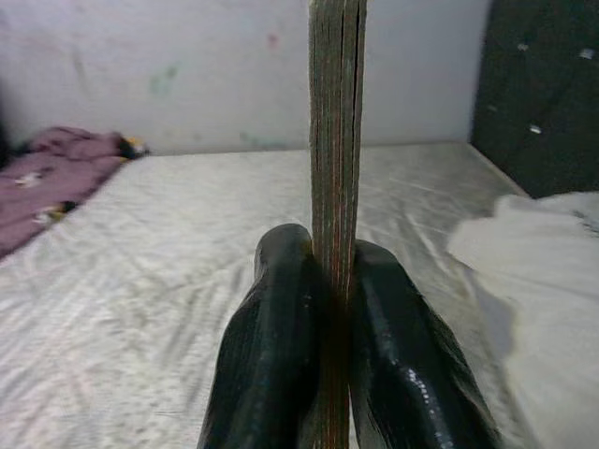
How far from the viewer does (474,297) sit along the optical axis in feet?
2.037

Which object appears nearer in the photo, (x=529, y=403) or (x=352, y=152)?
(x=352, y=152)

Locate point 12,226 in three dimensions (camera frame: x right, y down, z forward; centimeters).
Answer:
(-75.7, 0.7, 98.6)

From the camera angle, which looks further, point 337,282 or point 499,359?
point 499,359

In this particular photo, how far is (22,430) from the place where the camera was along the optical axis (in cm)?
50.8

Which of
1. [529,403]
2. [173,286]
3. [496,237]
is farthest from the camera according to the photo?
[173,286]

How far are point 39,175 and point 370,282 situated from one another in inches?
59.68

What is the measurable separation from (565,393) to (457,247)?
1.073 ft

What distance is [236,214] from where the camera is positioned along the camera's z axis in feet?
3.317

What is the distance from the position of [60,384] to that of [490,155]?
1.247 m

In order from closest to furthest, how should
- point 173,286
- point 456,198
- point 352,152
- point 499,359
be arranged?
point 352,152 < point 499,359 < point 173,286 < point 456,198

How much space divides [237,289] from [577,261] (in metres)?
0.549

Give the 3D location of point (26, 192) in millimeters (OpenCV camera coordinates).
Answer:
(-864, -100, 1181)

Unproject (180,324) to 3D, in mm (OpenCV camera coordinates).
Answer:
(-215, 175, 665)

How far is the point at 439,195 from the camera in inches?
40.57

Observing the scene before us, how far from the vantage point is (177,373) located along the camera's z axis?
1.873ft

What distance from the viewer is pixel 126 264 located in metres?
0.844

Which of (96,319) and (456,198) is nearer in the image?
(96,319)

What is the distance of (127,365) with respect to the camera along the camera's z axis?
1.940ft

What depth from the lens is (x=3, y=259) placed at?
0.909 m

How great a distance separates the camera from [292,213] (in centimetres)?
99.3

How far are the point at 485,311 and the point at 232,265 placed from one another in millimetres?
491

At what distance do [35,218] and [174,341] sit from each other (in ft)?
2.246
